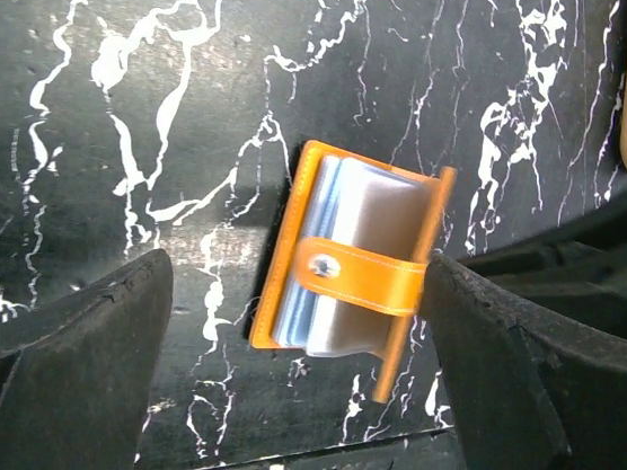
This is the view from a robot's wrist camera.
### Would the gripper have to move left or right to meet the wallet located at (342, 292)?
Right for the wallet located at (342, 292).

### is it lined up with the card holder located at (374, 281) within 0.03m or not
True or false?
False

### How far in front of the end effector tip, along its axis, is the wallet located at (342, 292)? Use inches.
Looks like 0.5in.

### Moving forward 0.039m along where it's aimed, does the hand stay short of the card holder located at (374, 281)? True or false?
False

